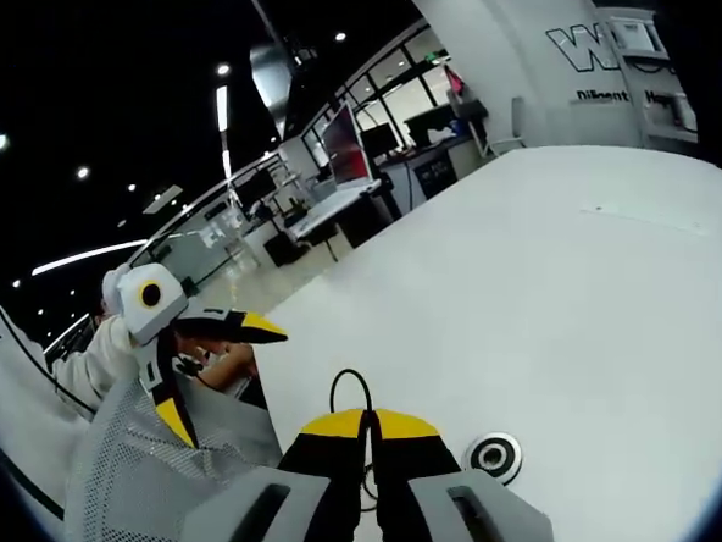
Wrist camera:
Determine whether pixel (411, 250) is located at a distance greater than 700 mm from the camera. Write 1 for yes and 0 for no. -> 0
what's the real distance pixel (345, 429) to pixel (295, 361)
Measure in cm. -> roughly 30.1 cm
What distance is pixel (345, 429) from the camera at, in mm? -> roughly 78 mm
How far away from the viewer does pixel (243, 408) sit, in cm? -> roughly 28.0 cm
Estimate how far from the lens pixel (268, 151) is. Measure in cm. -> roughly 430.7 cm
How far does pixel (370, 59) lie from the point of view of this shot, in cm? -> roughly 296.6 cm
